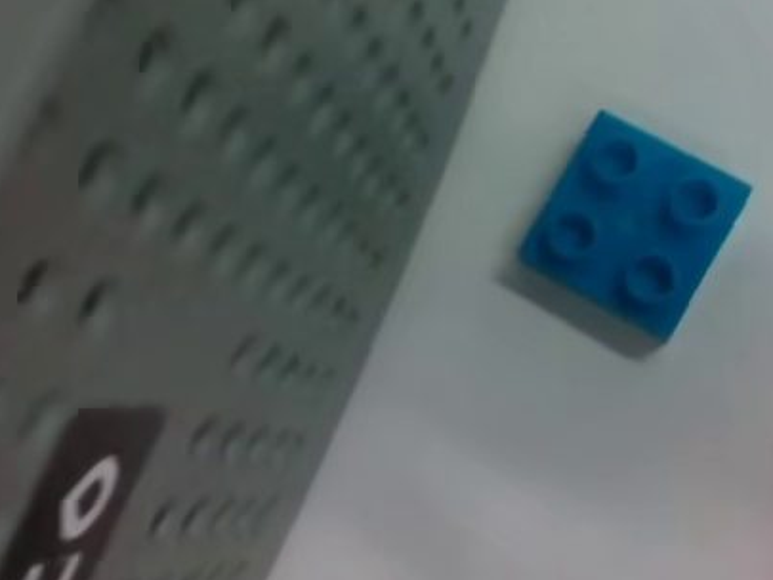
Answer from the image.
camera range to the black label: 11.4 centimetres
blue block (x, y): 636,227
